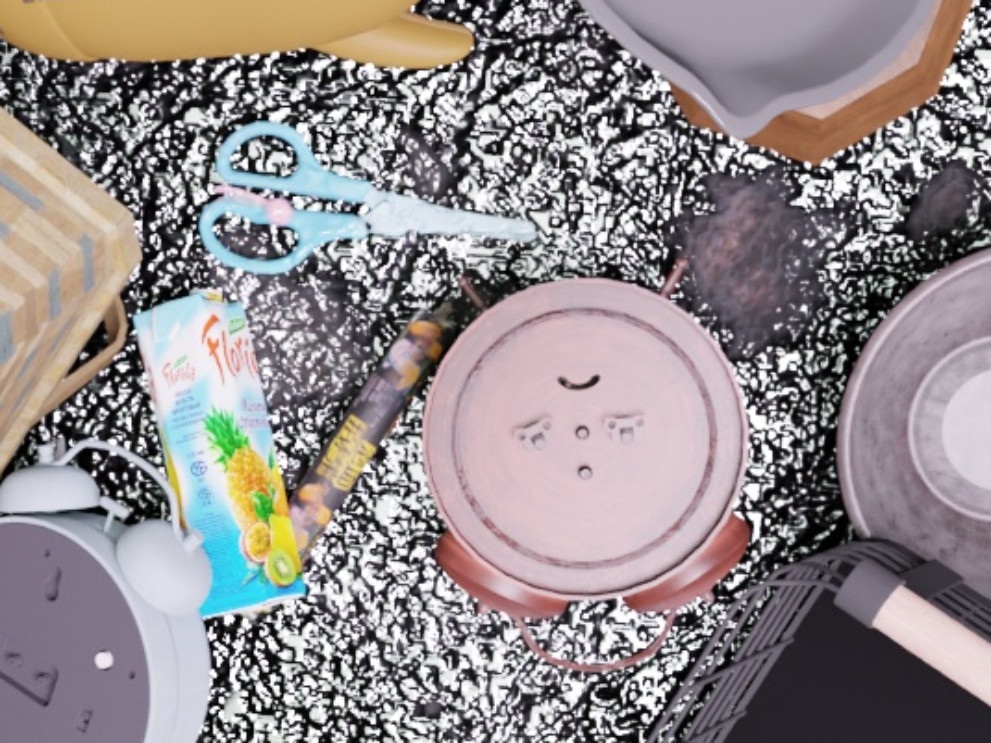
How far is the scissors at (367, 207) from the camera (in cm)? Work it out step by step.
Opposite edges: (242, 126), (532, 241)
Physical size parallel to the image plane ≈ 12.6 cm
Size in pixels = √((532 − 242)² + (241 − 126)²) = 312 px
Focal length ≈ 1700 px
Distance from the camera = focal length × physical size ÷ size in pixels = 1700 × 12.6 ÷ 312 = 68.7 cm
